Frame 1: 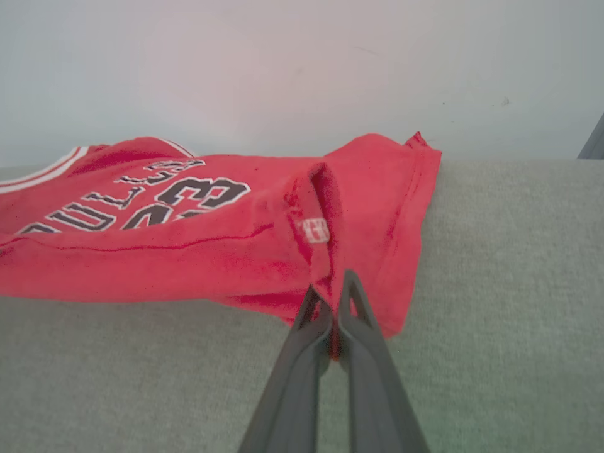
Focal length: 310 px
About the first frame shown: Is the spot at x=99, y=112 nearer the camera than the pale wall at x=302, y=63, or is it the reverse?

The pale wall at x=302, y=63.

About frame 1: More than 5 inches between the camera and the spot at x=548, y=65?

Yes.

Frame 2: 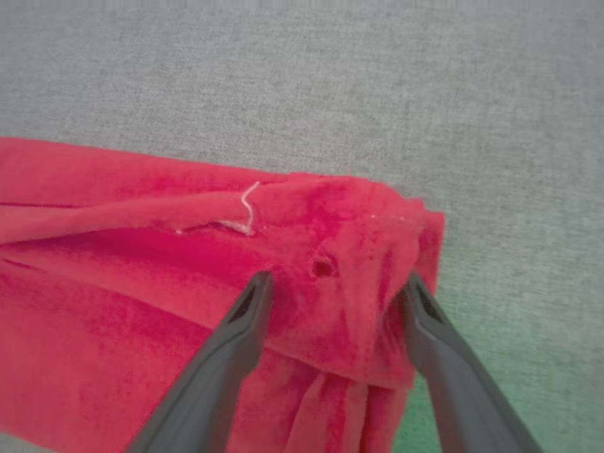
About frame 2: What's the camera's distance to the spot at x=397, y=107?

5.2 inches.

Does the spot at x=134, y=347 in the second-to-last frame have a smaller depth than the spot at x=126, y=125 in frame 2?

No.

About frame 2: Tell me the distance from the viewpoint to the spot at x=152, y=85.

6.3 inches.

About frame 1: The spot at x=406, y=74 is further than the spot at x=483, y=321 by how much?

6.8 inches.

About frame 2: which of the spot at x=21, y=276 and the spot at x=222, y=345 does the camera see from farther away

The spot at x=21, y=276.

